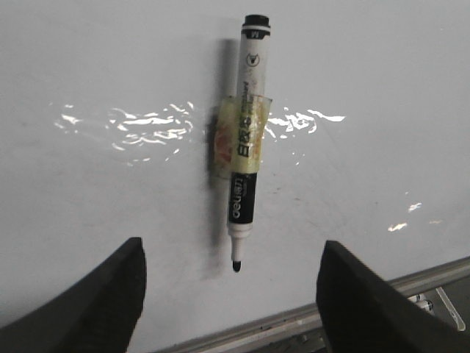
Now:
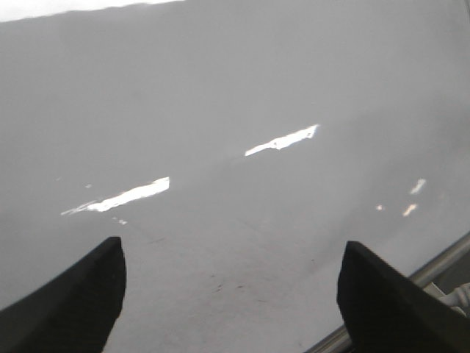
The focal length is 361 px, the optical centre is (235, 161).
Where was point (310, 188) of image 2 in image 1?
[403, 122]
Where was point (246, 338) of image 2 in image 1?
[284, 256]
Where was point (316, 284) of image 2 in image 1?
[370, 229]
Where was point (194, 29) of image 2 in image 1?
out of view
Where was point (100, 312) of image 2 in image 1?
on the gripper
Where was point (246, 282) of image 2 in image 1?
[305, 196]
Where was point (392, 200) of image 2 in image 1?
out of view
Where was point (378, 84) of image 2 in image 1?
out of view
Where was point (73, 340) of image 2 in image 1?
on the gripper
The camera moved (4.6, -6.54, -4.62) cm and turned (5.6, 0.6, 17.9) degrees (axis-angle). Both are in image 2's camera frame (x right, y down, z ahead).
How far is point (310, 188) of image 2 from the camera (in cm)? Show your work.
Match in image 1: (403, 122)
Lens distortion: small
Without the rotation = (403, 122) rotated by (-5.6, -0.6, -17.9) degrees = (382, 109)
Parallax in y = 109 - 188 = -79 px
Pixels from centre = 109 - 161 = -52 px
Depth = (focal length * move down - pixels from centre * move ahead) / parallax = (361 * (-6.54) - (-52) * (-4.62)) / (-79) = (-2360.94 - 240.24) / (-79) = -2601.18 / (-79) = 32.9 cm
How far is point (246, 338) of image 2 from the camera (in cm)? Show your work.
Match in image 1: (284, 256)
Lens distortion: small
Without the rotation = (284, 256) rotated by (-5.6, -0.6, -17.9) degrees = (315, 274)
Parallax in x = 315 - 246 = 69 px
Pixels from centre = 315 - 235 = 80 px
Depth = (focal length * move right - pixels from centre * move ahead) / parallax = (361 * 4.6 - 80 * (-4.62)) / 69 = (1660.6 - (-369.6)) / 69 = 2030.2 / 69 = 29.4 cm
